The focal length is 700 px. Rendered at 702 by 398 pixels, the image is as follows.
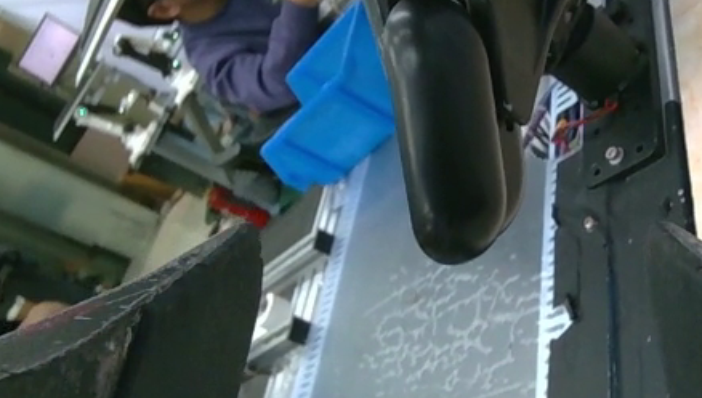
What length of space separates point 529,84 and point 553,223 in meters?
0.372

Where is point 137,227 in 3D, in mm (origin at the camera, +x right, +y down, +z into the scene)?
(-1485, 184, 5298)

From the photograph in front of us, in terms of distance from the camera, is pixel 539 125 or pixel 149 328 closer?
pixel 149 328

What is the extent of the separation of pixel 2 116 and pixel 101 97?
5.709 ft

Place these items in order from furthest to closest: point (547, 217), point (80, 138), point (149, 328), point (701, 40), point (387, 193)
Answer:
point (80, 138) → point (387, 193) → point (547, 217) → point (701, 40) → point (149, 328)

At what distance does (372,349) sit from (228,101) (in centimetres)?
111.5

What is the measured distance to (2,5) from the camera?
12.031 feet

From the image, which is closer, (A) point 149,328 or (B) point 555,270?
(A) point 149,328

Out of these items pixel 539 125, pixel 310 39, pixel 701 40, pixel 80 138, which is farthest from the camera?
pixel 80 138

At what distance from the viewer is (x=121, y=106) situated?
349.4cm

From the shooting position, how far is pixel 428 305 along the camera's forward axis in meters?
0.636

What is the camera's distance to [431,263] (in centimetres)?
66.6

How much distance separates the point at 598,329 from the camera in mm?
436

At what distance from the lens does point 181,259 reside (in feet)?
0.404

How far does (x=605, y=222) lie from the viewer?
47.2 centimetres

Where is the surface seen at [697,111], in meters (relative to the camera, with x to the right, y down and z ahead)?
(0.240, -0.059, 0.444)

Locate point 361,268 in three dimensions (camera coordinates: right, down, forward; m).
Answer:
(0.015, 0.077, 0.798)

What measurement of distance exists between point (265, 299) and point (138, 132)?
2.635 m

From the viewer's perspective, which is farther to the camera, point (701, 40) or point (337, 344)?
point (337, 344)

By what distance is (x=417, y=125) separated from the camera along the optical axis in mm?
153

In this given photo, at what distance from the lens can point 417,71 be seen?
0.151m

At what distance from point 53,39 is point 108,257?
6.748ft

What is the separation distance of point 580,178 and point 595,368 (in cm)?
15.4
